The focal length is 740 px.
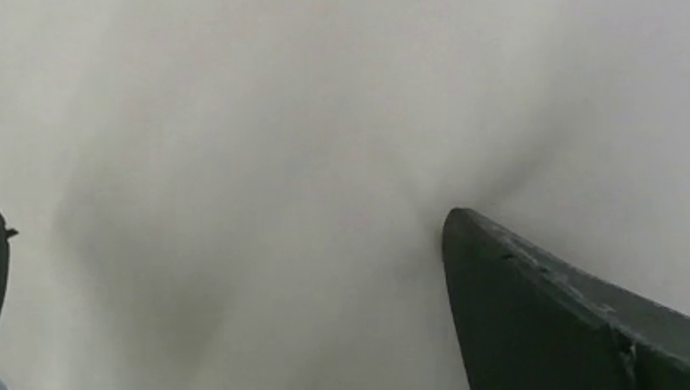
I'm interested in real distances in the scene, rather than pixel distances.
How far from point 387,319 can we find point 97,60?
0.091 meters

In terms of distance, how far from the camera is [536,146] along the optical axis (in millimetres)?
163

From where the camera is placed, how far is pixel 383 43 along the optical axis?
0.167 metres

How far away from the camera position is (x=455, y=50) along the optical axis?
0.165 metres

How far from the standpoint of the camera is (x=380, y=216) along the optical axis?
0.534ft

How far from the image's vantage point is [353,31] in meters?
0.168

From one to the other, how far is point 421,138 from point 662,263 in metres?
0.054

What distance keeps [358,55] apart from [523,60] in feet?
0.117

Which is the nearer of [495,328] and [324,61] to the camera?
[495,328]

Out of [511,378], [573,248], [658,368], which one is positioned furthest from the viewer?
[573,248]

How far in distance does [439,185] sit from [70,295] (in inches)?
3.52

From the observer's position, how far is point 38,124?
0.561 ft

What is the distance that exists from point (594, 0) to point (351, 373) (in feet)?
0.319

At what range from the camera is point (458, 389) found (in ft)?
0.529

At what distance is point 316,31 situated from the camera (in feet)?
0.552

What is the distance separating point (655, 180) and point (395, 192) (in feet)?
0.175

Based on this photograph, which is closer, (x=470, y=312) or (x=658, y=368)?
(x=658, y=368)

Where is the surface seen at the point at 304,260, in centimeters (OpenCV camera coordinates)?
(-0.9, 1.4, 16.4)

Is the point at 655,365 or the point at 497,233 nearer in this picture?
the point at 655,365

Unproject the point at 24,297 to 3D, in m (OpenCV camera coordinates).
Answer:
(-0.078, 0.025, 0.173)

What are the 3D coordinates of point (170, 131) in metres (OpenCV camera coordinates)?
(-0.041, -0.015, 0.167)

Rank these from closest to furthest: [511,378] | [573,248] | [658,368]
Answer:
1. [658,368]
2. [511,378]
3. [573,248]

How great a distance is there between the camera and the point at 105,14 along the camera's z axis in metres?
0.173
